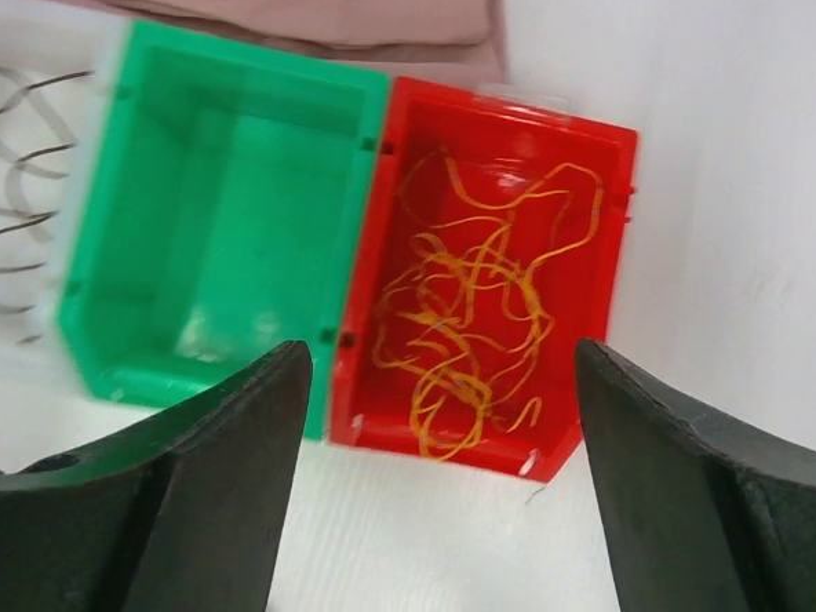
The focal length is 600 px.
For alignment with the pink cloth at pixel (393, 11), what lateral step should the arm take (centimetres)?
Looks like 2.7 centimetres to the left.
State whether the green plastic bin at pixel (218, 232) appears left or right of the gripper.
Should be left.
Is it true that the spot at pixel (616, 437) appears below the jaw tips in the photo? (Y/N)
Y.
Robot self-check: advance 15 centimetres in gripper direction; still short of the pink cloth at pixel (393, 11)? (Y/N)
Y.
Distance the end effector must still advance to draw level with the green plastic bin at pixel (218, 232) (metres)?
About 0.154 metres.
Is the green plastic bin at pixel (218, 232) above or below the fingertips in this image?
In the image, the green plastic bin at pixel (218, 232) is above the fingertips.
